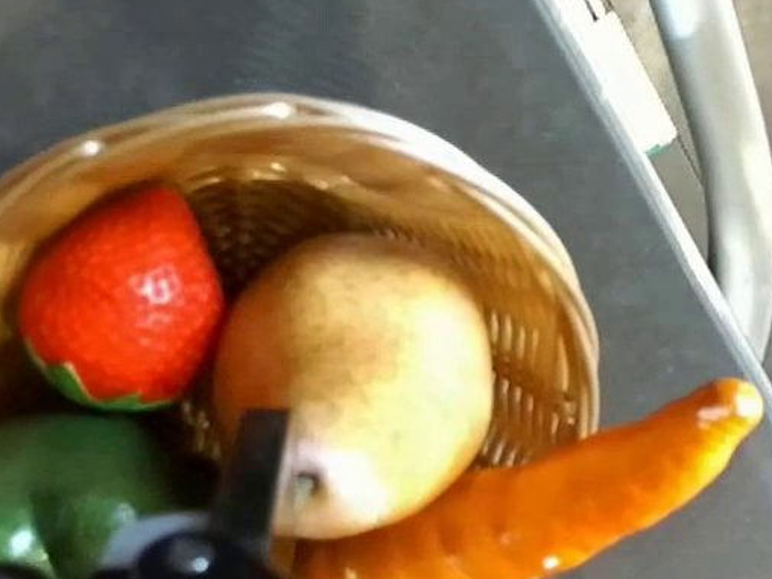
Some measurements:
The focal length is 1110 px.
Does the strawberry measure less than 0.08 metres from side to side? (Y/N)
Y
Please determine how far apart the green pepper seen at x=41, y=494 and the yellowish-brown pear seen at x=353, y=360 are. Use a full sentence.
The yellowish-brown pear lies at a distance from the green pepper of about 0.066 metres.
Camera-wise, the green pepper or the wicker basket, which is closer? Use a full sentence.
From the camera's viewpoint, the closer of the green pepper and the wicker basket is the green pepper.
